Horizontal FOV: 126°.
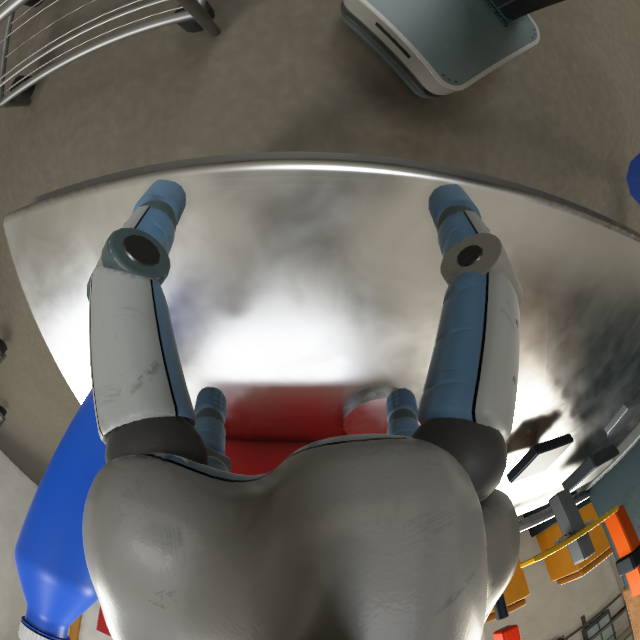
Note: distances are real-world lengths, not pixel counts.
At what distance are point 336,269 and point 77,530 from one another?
277mm

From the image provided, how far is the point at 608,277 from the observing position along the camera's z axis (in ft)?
0.67

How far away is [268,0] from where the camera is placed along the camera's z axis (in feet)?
1.74

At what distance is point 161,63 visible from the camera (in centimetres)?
62.2

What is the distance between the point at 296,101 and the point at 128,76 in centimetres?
65.9

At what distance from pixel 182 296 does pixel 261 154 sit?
0.12 metres

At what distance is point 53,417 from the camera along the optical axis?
5.449 ft

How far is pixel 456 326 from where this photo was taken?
6.2cm

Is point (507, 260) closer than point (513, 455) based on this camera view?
Yes

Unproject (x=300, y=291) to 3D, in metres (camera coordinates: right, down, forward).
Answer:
(-0.014, -0.020, 0.205)

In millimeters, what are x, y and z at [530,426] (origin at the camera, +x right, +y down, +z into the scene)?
(321, 163, 341)

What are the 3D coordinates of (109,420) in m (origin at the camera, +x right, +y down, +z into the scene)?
(-0.040, 0.019, 0.043)

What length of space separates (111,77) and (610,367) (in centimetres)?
161.5

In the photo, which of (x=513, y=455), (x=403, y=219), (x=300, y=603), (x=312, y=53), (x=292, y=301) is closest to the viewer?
(x=300, y=603)

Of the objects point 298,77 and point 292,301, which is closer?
point 292,301

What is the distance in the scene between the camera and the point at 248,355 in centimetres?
23.5

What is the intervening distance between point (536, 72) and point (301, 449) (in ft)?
4.84

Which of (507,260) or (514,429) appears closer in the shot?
(507,260)

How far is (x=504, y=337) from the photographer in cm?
5.5

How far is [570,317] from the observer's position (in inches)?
9.11

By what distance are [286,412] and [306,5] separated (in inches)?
46.10

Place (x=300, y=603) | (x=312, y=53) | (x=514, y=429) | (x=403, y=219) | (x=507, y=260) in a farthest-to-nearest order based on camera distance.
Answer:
(x=312, y=53) → (x=514, y=429) → (x=403, y=219) → (x=507, y=260) → (x=300, y=603)

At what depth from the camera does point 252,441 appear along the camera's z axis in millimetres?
294
